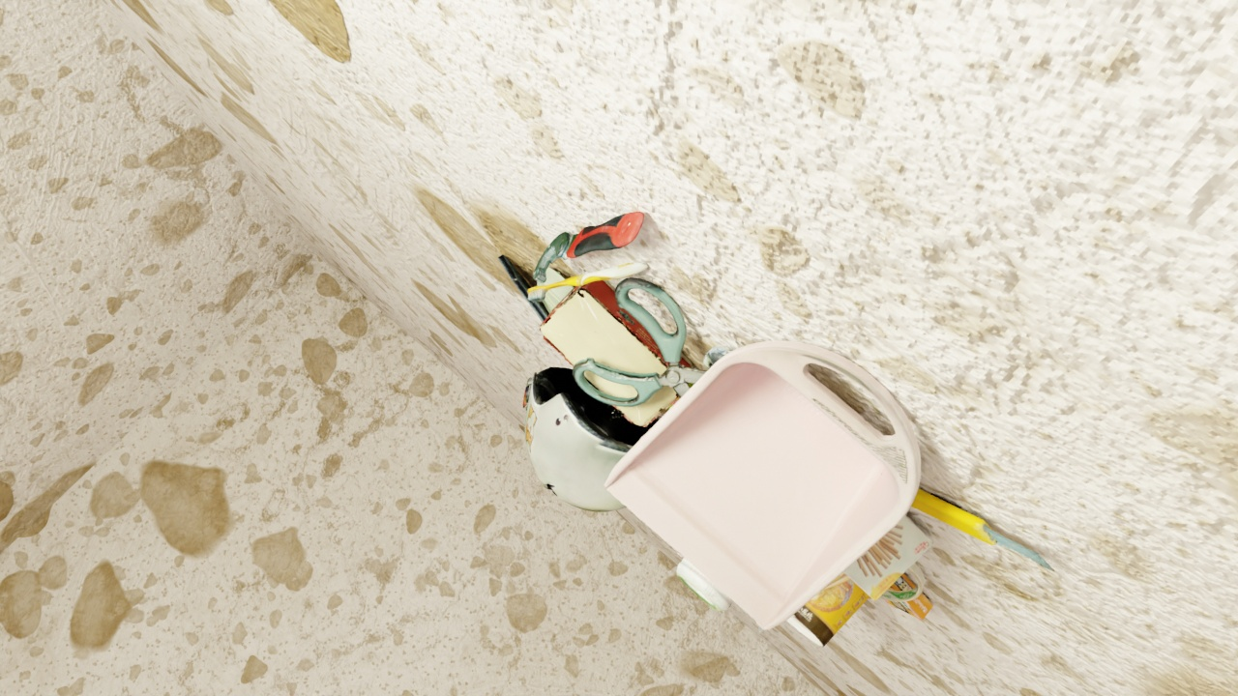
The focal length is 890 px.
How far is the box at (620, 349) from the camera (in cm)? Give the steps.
Opposite edges: (570, 287), (677, 399)
Physical size across the line of sight ≈ 17.5 cm
Size in pixels = √((677 - 570)² + (399 - 287)²) = 155 px
Distance = focal length × physical size / size in pixels = 890 × 17.5 / 155 = 100.5 cm
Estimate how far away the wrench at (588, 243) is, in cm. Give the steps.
Opposite edges: (534, 268), (643, 220)
Physical size across the line of sight ≈ 11.9 cm
Size in pixels = √((643 - 534)² + (268 - 220)²) = 119 px
Distance = focal length × physical size / size in pixels = 890 × 11.9 / 119 = 89.0 cm
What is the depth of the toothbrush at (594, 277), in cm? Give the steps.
Opposite edges: (527, 294), (647, 265)
Physical size across the line of sight ≈ 13.0 cm
Size in pixels = √((647 - 527)² + (294 - 265)²) = 123 px
Distance = focal length × physical size / size in pixels = 890 × 13.0 / 123 = 94.1 cm
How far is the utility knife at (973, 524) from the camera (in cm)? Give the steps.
Opposite edges: (913, 501), (1050, 566)
Physical size across the line of sight ≈ 13.5 cm
Size in pixels = √((1050 - 913)² + (566 - 501)²) = 152 px
Distance = focal length × physical size / size in pixels = 890 × 13.5 / 152 = 79.0 cm
